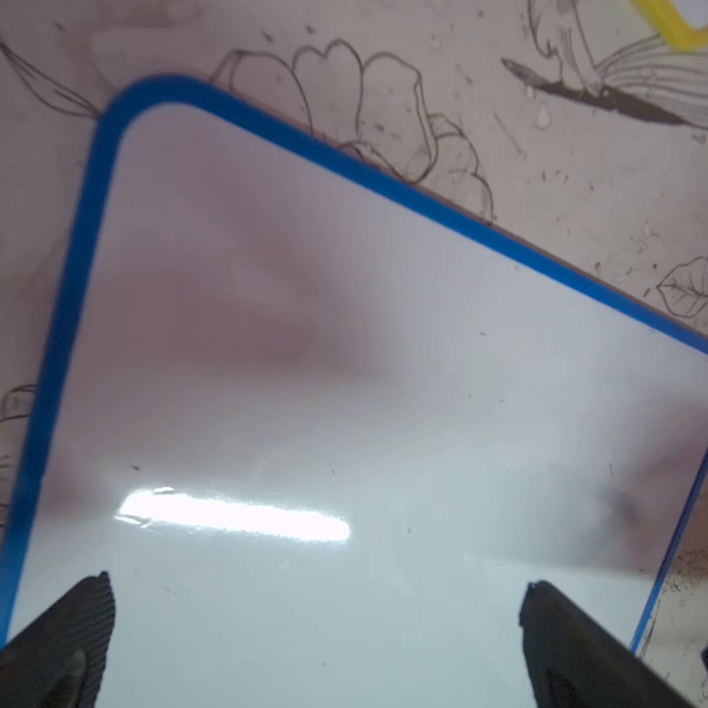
If the end effector should aim straight at the blue-framed whiteboard at x=356, y=416, what in-plane move is needed?
Go 0.012 m to the right and 0.007 m up.

fingertips to the blue-framed whiteboard at x=356, y=416, forward component along the tool axis only?
0.058 m forward.

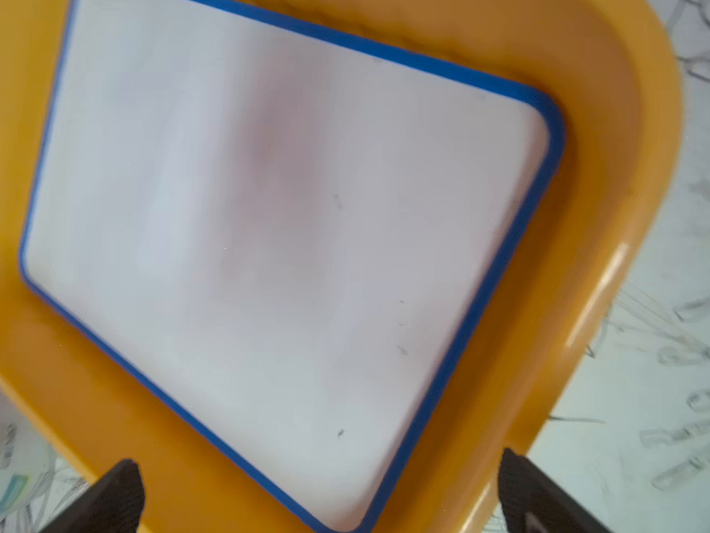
If the end effector should aim straight at the board at x=259, y=234, what in-plane move is needed?
Go 0.033 m to the left and 0.018 m up.

fingertips to the board at x=259, y=234, forward component along the tool axis only?
0.117 m forward.

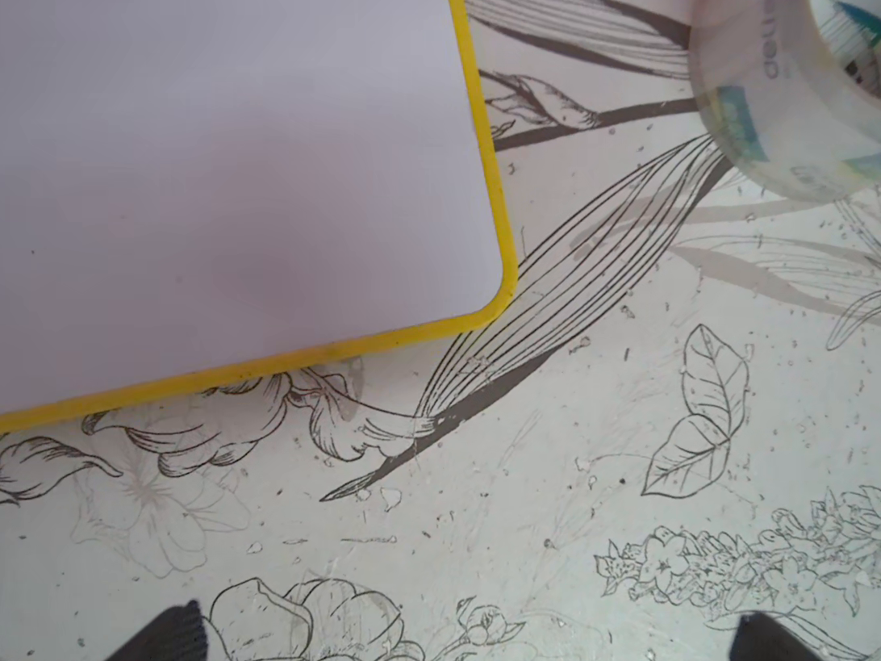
If the end effector should aim straight at the yellow-framed whiteboard at x=157, y=137, what in-plane move is needed?
Go 0.109 m to the left and 0.059 m up.

fingertips to the yellow-framed whiteboard at x=157, y=137, forward component along the tool axis only?
0.137 m forward.

